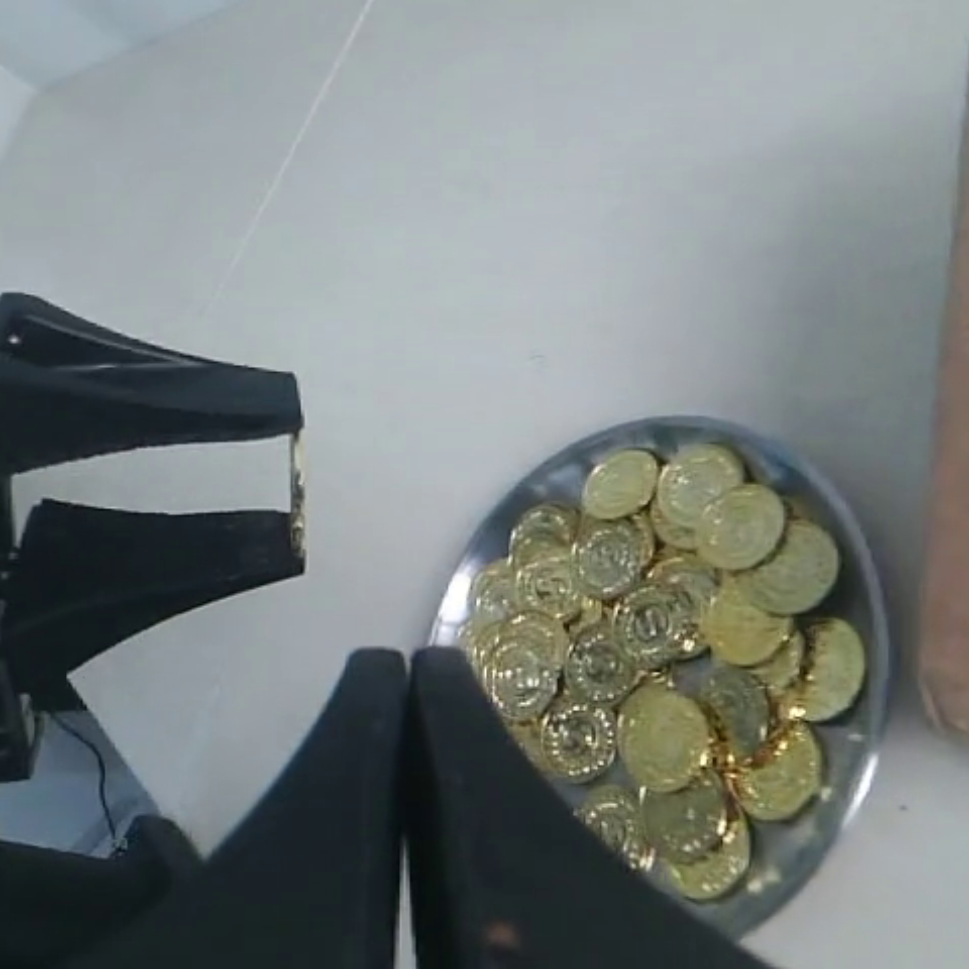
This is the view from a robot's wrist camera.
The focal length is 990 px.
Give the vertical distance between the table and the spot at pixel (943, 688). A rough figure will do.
approximately 111 mm
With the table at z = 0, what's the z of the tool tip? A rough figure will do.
approximately 240 mm
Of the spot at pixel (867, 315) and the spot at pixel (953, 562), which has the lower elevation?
the spot at pixel (867, 315)
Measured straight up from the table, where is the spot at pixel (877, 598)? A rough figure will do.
approximately 17 mm
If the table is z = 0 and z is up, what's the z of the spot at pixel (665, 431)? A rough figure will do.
approximately 17 mm
